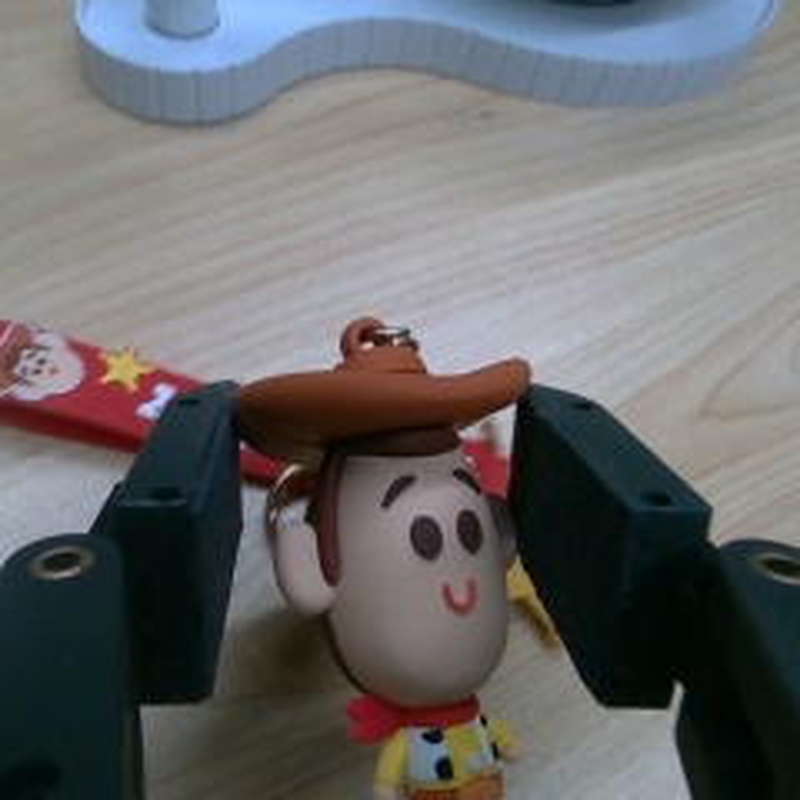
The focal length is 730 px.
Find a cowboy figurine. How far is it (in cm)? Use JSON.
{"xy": [391, 558], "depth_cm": 8.3}
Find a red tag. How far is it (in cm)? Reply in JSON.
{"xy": [75, 391], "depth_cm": 13.9}
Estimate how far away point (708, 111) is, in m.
0.229
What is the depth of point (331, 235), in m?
0.181
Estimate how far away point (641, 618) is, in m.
0.073
